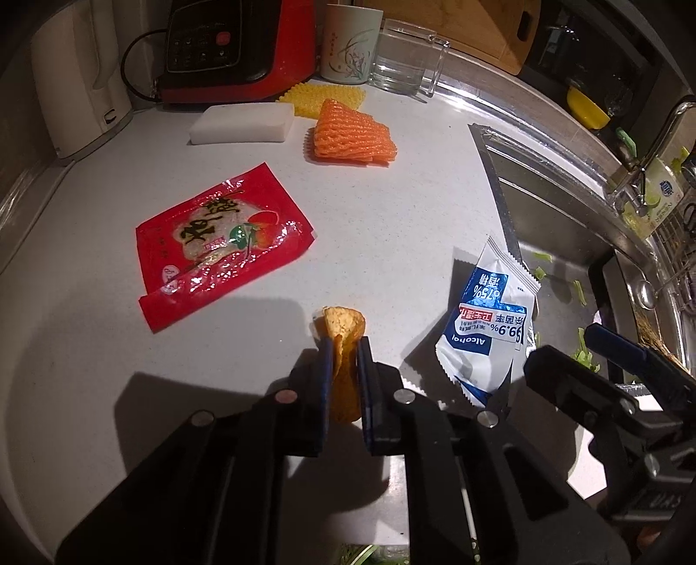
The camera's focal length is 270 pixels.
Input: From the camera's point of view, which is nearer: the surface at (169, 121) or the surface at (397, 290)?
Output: The surface at (397, 290) is in front.
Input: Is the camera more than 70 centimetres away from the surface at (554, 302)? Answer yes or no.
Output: No
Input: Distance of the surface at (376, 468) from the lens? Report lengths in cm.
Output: Around 11.1 centimetres.
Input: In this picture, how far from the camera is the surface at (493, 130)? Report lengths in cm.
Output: Looks like 34.0 centimetres.
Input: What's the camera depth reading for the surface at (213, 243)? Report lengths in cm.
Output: That's 15.3 centimetres.
